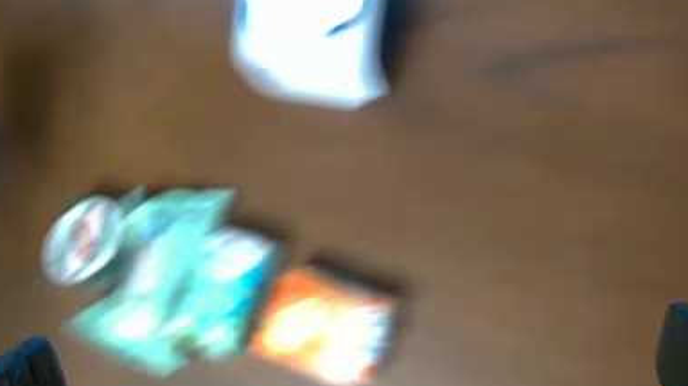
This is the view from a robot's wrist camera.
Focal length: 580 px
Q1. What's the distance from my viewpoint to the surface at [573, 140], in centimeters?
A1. 36.3cm

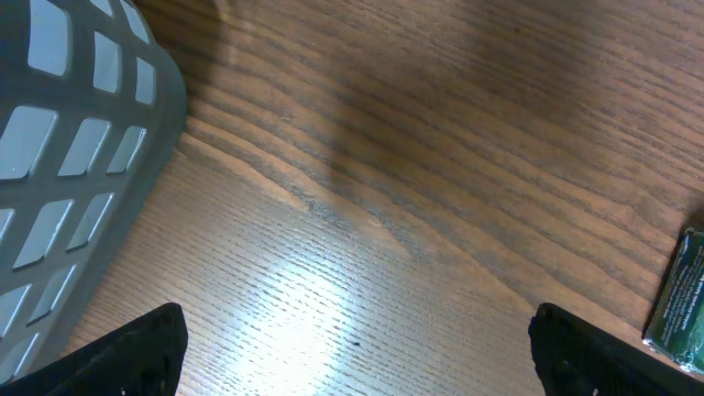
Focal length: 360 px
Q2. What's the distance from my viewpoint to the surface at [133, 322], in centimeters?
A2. 7.9cm

